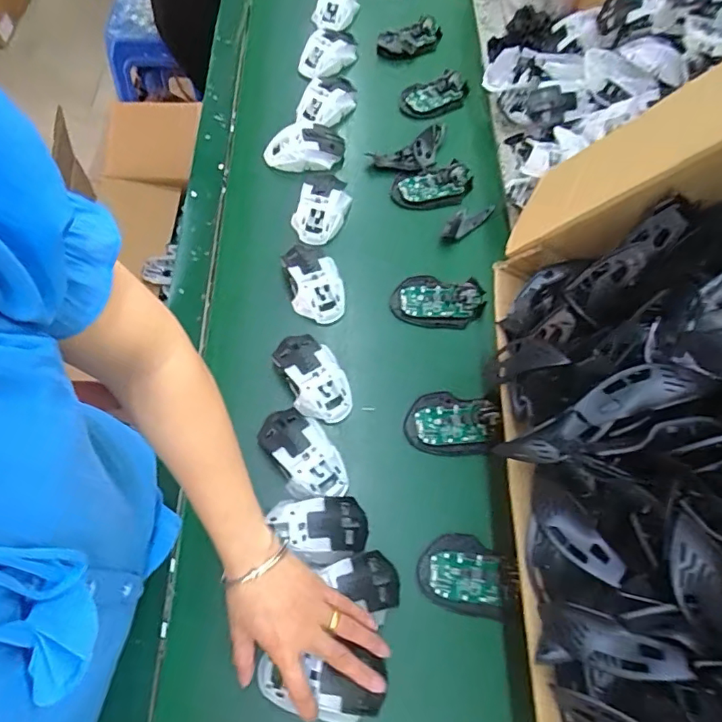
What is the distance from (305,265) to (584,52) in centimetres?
52.5

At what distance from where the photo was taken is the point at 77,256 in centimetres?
27.7

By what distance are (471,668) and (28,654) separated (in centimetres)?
40.6

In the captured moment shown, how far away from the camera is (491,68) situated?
0.819 m

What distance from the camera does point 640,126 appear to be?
21.80 inches

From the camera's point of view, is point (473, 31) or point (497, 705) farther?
point (473, 31)

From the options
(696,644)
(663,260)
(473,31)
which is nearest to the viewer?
(696,644)

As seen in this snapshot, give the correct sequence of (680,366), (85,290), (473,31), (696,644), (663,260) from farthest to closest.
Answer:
(473,31) → (663,260) → (680,366) → (696,644) → (85,290)

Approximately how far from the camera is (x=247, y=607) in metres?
0.435

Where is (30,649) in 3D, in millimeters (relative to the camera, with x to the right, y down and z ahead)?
(-153, 133, 228)

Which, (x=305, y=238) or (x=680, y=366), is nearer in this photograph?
(x=680, y=366)

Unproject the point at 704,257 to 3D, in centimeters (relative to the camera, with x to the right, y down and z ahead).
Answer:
(26.6, -8.1, 43.0)

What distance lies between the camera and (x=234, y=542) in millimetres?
421

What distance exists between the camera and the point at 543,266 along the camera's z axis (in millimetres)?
523

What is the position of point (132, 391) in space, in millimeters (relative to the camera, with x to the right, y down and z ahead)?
(-163, 22, 359)

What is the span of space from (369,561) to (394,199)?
1.578 feet

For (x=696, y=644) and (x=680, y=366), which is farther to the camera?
(x=680, y=366)

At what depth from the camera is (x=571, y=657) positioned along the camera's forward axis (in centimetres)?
38.8

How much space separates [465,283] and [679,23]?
441 millimetres

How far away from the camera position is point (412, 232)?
0.708 meters

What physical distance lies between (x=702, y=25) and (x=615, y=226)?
45.1 cm

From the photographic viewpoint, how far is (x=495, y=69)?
0.818 metres

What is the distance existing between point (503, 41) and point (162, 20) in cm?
90.5
